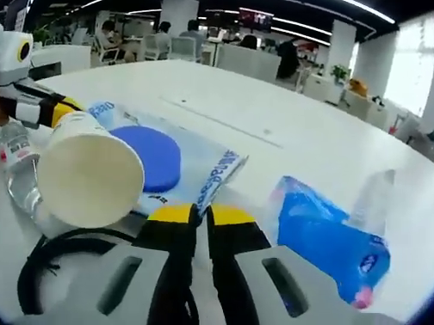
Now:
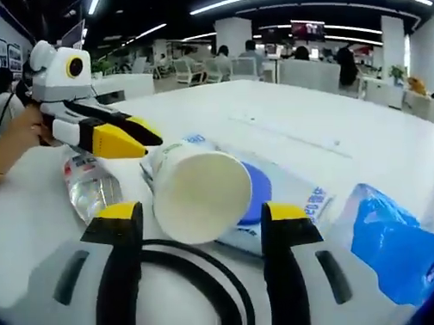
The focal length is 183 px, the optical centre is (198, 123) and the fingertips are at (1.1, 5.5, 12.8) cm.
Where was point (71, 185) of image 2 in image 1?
[7, 172]
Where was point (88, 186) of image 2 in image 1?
[23, 173]
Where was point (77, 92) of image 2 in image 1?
[21, 73]
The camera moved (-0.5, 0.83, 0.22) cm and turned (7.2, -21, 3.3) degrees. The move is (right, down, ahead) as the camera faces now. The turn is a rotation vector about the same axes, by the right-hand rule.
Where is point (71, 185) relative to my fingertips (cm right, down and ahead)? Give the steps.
In image 1: (7, 172)
Lens distortion: too large to triangulate
Estimated depth ≈ 13.3 cm
Right of the camera ≈ -11.7 cm
Down from the camera ≈ 5.8 cm
Offset = (right, down, depth) - fingertips = (-11.7, 5.8, 13.3) - (1.1, 5.5, 12.8) = (-12.8, 0.3, 0.5) cm
Between the fingers? no
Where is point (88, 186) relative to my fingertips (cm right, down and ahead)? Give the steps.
In image 1: (23, 173)
Lens distortion: too large to triangulate
Estimated depth ≈ 13.3 cm
Right of the camera ≈ -9.7 cm
Down from the camera ≈ 5.6 cm
Offset = (right, down, depth) - fingertips = (-9.7, 5.6, 13.3) - (1.1, 5.5, 12.8) = (-10.8, 0.1, 0.5) cm
Between the fingers? no
